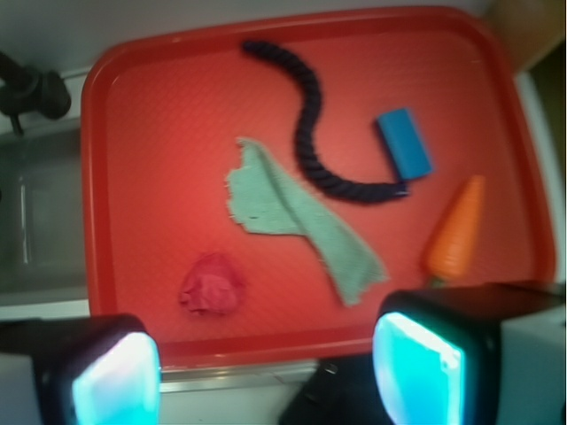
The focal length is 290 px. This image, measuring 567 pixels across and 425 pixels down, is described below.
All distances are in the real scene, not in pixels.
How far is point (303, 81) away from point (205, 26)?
106 mm

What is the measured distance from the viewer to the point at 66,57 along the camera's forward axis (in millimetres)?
267

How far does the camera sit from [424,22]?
0.256m

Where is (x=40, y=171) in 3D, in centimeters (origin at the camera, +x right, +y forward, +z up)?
(-22.7, 27.5, 4.5)

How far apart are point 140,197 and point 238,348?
0.155m

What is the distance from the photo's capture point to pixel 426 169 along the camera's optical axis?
23.8 cm

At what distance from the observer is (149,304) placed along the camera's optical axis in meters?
0.250

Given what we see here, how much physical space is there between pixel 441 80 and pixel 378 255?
17.1 cm

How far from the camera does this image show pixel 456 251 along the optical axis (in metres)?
0.224

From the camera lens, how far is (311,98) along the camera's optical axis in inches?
9.84

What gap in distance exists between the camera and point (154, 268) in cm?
25.3

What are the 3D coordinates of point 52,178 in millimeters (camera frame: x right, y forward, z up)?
(-211, 272, 38)

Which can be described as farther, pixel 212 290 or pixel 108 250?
pixel 108 250

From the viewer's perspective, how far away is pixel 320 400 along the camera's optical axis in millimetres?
218

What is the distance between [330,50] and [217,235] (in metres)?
0.196

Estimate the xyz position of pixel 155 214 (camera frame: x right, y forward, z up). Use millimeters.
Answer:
(-100, 256, 2)

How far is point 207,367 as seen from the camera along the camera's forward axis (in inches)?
9.05

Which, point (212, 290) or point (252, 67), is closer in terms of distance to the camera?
point (212, 290)

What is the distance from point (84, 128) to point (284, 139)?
0.595ft

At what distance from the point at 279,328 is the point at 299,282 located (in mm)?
41
